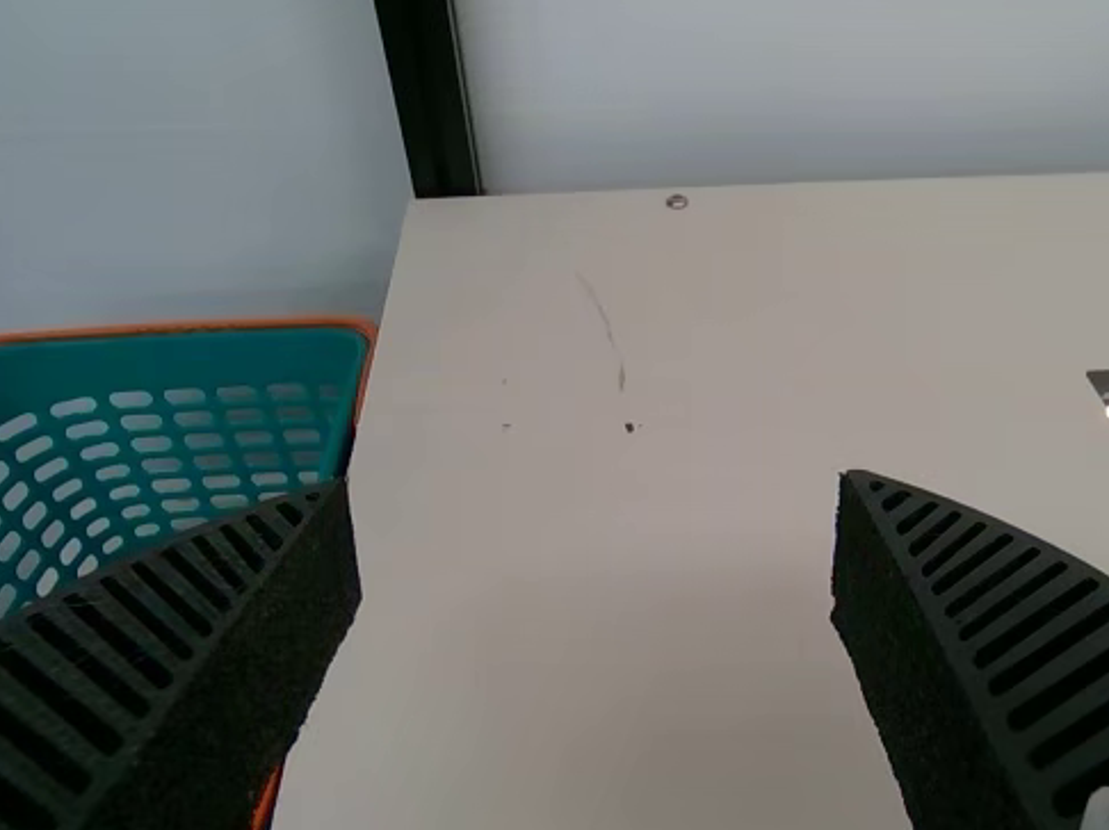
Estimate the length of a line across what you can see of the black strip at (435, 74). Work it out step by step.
Actual size ≈ 4.2 cm
Edges: (390, 83), (462, 69)
Size in pixels = √((462 - 390)² + (83 - 69)²) = 73 px
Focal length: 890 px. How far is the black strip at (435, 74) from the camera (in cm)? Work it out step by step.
Depth = focal length × actual size / size in pixels = 890 × 4.2 / 73 = 51.2 cm
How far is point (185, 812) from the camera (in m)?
0.089
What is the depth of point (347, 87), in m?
0.553
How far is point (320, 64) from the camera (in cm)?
54.2
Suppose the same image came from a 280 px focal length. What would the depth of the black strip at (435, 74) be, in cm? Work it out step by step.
Depth = focal length × actual size / size in pixels = 280 × 4.2 / 73 = 16.1 cm
